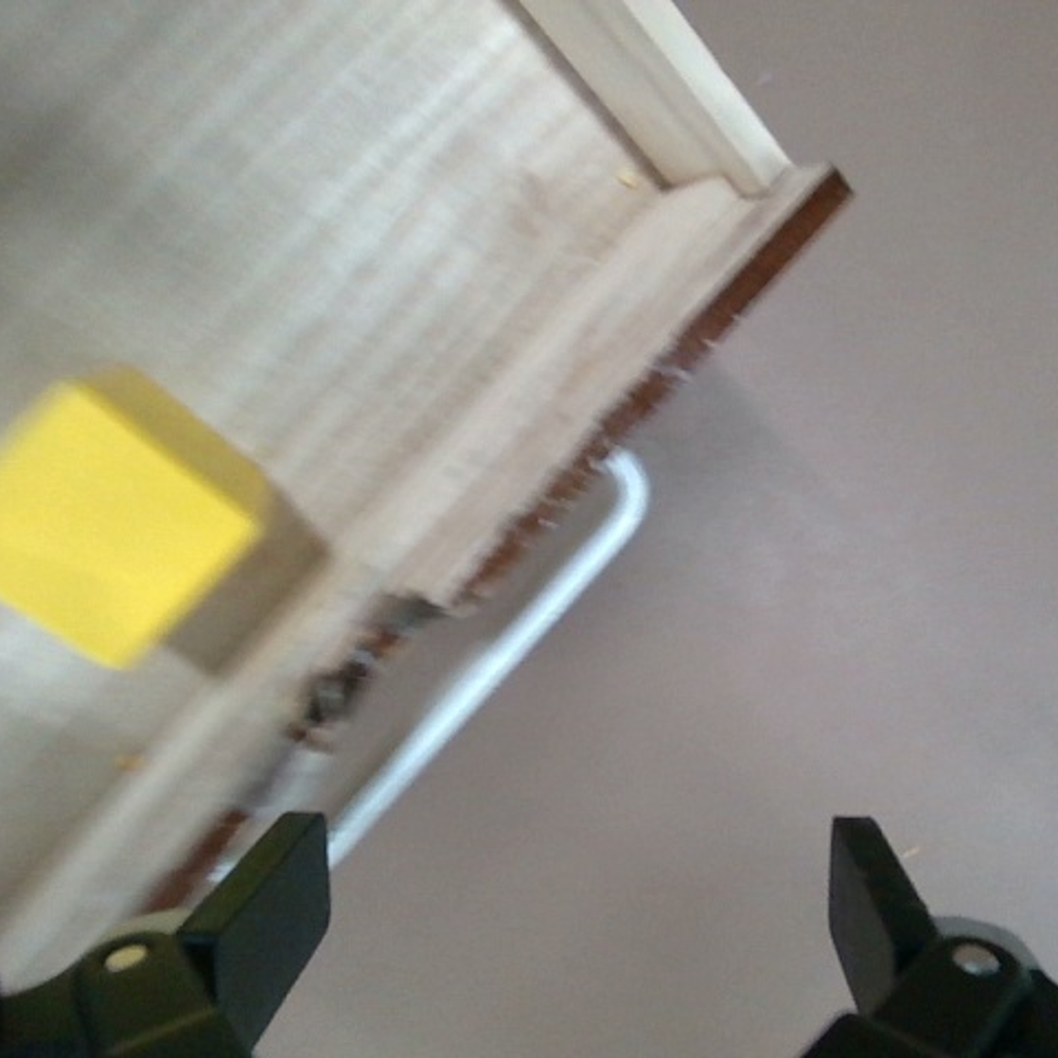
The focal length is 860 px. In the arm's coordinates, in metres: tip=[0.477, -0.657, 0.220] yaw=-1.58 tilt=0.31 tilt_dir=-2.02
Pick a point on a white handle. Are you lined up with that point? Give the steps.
White handle: at (514, 629)
Spot straight below the gripper: (465, 573)
Error right in the picture ≈ 0.004 m
Error up in the picture ≈ 0.015 m (measured in the arm's xy plane; from this camera angle, the point appears below the landing spot)
Picture right, in the arm's axes = (cos(yaw), sin(yaw)) = (cos(-1.58), sin(-1.58)) = (-0.009, -1.000)
Picture up, in the arm's axes = (-sin(yaw), cos(yaw)) = (1.000, -0.009)
Move = error right × picture right + error up × picture up = 0.004 × (-0.009, -1.000) + 0.015 × (1.000, -0.009) = (0.015, -0.004) m
Target = tip + move = (0.477, -0.657) + (0.015, -0.004) = (0.492, -0.661) m
Length of the move = √(0.015² + (-0.004)²) = 0.016 m
Lined up (within 0.02 m)? 0.016 < 0.02, so yes
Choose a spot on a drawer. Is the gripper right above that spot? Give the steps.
Drawer: at (362, 221)
Spot straight below the gripper: (465, 573)
Error right in the picture ≈ -0.031 m
Error up in the picture ≈ 0.132 m
Picture right, in the arm's axes = (cos(yaw), sin(yaw)) = (cos(-1.58), sin(-1.58)) = (-0.009, -1.000)
Picture up, in the arm's axes = (-sin(yaw), cos(yaw)) = (1.000, -0.009)
Move = error right × picture right + error up × picture up = -0.031 × (-0.009, -1.000) + 0.132 × (1.000, -0.009) = (0.132, 0.030) m
Target = tip + move = (0.477, -0.657) + (0.132, 0.030) = (0.609, -0.627) m
Length of the move = √(0.132² + 0.030²) = 0.135 m
Lined up (within 0.02 m)? 0.135 ≥ 0.02, so no
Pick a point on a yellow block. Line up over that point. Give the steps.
Yellow block: at (87, 541)
Spot straight below the gripper: (465, 573)
Error right in the picture ≈ -0.094 m
Error up in the picture ≈ 0.058 m
Picture right, in the arm's axes = (cos(yaw), sin(yaw)) = (cos(-1.58), sin(-1.58)) = (-0.009, -1.000)
Picture up, in the arm's axes = (-sin(yaw), cos(yaw)) = (1.000, -0.009)
Move = error right × picture right + error up × picture up = -0.094 × (-0.009, -1.000) + 0.058 × (1.000, -0.009) = (0.059, 0.093) m
Target = tip + move = (0.477, -0.657) + (0.059, 0.093) = (0.536, -0.564) m
Length of the move = √(0.059² + 0.093²) = 0.110 m
Lined up to begin with (within 0.02 m)? 0.110 ≥ 0.02, so no
